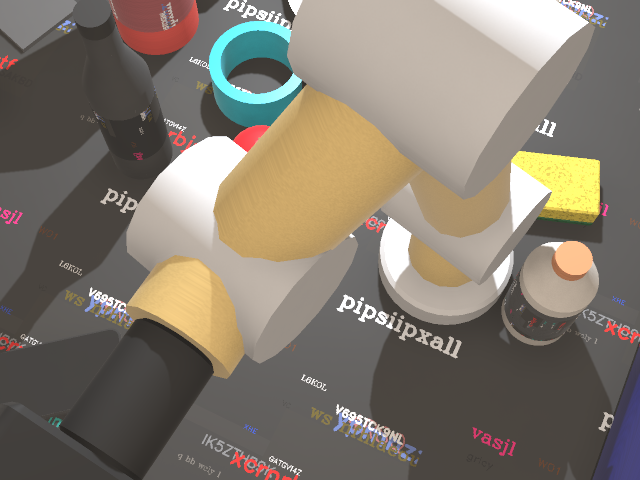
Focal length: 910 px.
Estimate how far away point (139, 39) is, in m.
0.948
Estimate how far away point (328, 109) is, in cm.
42.9
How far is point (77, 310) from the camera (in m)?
0.858
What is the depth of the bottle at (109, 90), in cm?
78.8
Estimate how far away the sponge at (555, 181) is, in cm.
91.0
